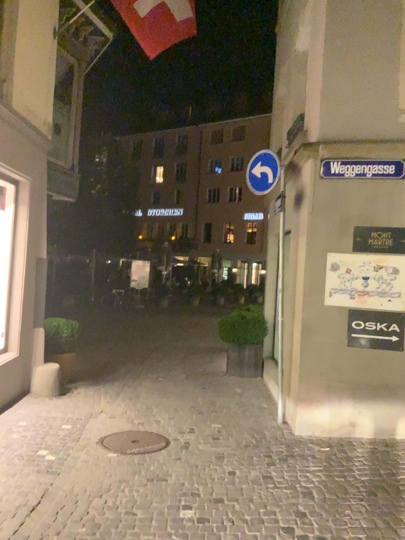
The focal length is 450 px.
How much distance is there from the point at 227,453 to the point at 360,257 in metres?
2.39

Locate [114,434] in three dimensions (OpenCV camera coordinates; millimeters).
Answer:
(-893, 1734, 4617)

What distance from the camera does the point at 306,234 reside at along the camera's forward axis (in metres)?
4.96

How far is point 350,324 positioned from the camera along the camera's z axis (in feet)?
15.8

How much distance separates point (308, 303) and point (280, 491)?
2031 mm

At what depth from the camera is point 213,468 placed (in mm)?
3871

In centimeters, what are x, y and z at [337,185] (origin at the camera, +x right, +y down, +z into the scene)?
(147, -85, 491)

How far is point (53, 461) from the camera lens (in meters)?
3.91

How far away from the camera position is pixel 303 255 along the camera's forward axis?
495cm

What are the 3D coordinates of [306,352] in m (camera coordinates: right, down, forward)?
(1.13, 0.96, 4.93)

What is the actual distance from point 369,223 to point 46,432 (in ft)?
13.0

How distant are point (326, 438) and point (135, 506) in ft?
7.44

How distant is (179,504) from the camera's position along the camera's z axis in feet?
10.7

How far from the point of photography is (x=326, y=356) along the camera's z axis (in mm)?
4902

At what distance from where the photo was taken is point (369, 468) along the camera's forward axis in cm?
393

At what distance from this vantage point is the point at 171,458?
13.4 feet
